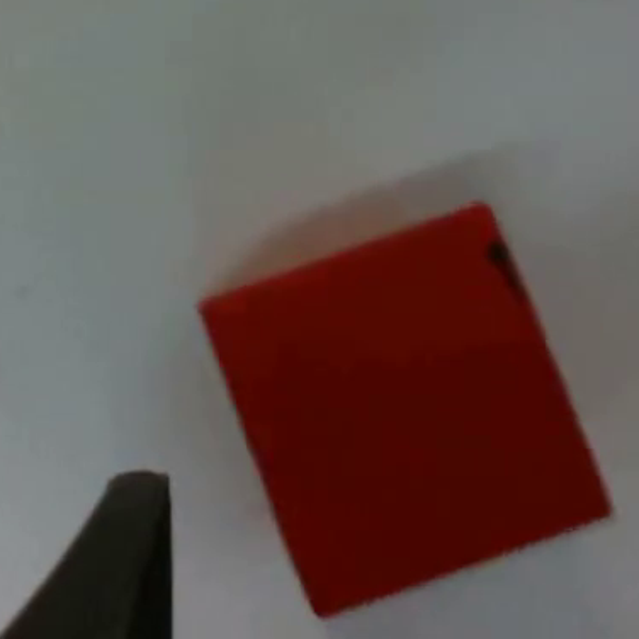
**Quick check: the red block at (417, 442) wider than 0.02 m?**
Yep

